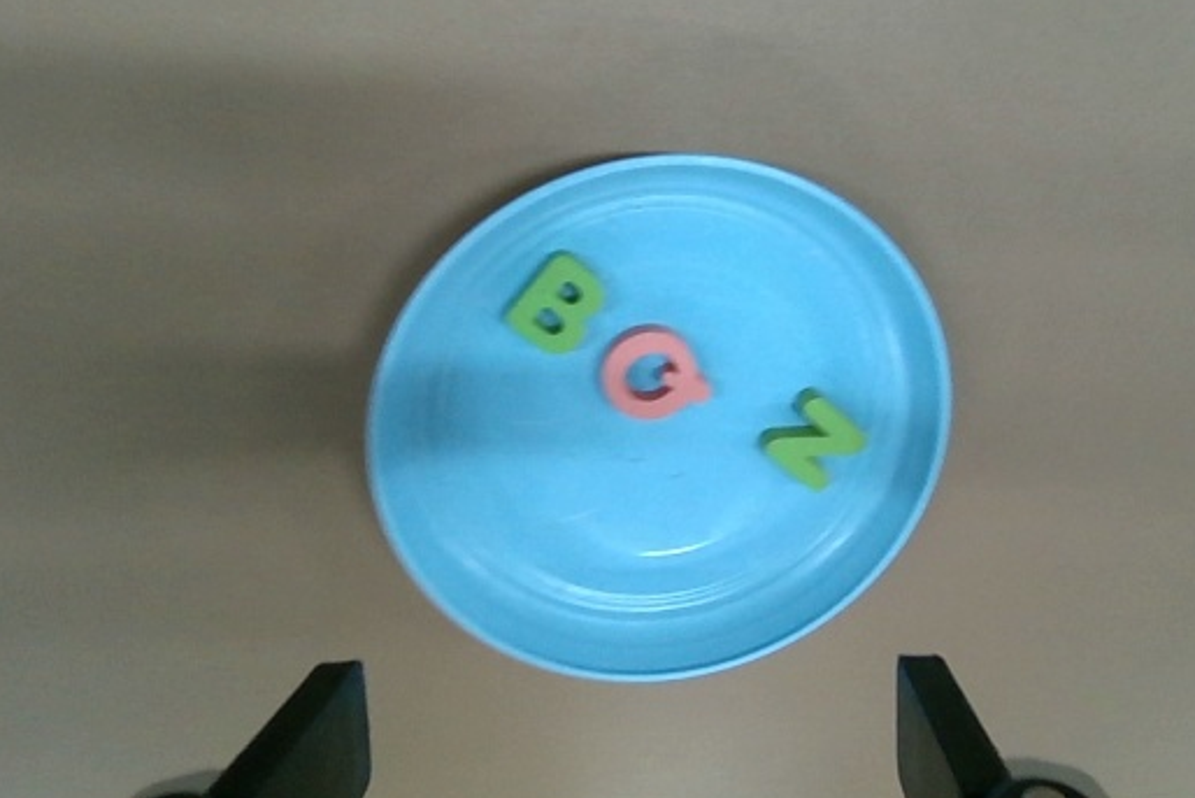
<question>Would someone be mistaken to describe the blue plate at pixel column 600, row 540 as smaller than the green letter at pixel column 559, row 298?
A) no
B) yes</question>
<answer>B) yes</answer>
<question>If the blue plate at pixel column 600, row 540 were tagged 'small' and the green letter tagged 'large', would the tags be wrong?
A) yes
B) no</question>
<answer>A) yes</answer>
